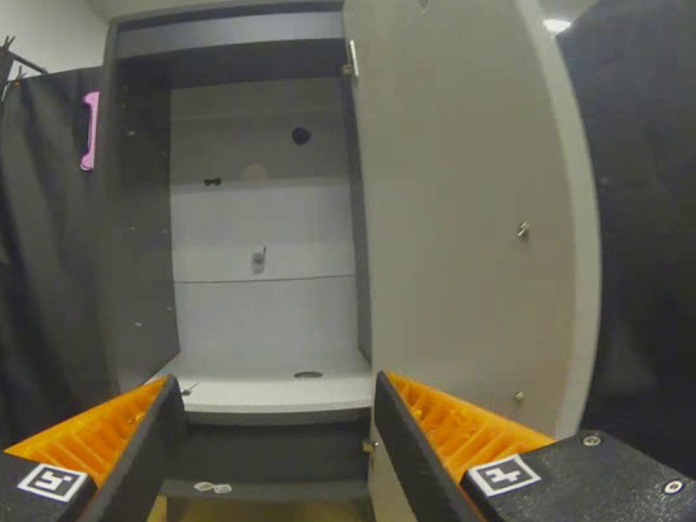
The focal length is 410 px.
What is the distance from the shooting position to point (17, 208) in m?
0.910

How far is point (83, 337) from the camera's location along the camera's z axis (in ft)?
3.078

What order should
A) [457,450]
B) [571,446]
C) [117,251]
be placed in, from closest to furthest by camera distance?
[571,446] < [457,450] < [117,251]

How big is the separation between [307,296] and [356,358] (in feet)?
0.535

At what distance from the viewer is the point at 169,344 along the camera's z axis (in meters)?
0.682

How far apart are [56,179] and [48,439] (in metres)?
1.237

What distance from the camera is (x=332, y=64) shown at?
65.3 cm

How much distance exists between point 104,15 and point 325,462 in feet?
10.165

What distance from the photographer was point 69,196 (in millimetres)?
996

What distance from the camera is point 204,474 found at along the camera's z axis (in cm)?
55.8

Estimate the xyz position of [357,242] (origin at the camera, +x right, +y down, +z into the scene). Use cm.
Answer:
(1.7, -3.6, 72.8)

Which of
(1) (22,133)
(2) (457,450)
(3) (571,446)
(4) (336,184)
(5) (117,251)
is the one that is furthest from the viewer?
(1) (22,133)

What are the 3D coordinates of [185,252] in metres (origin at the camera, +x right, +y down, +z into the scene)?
(-0.303, -0.012, 0.738)

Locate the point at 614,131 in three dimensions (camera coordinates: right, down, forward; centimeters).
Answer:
(67.9, -32.5, 82.2)

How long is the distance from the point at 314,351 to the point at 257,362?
0.115m

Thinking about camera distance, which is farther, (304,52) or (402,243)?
(304,52)

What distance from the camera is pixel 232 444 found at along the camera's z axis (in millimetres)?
671

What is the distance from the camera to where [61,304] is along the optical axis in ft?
3.063

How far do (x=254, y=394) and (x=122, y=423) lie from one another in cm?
46.5

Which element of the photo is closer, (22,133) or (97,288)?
(97,288)

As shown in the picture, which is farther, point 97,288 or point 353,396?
point 353,396

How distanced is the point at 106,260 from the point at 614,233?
41.63 inches

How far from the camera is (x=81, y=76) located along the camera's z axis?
3.529 ft
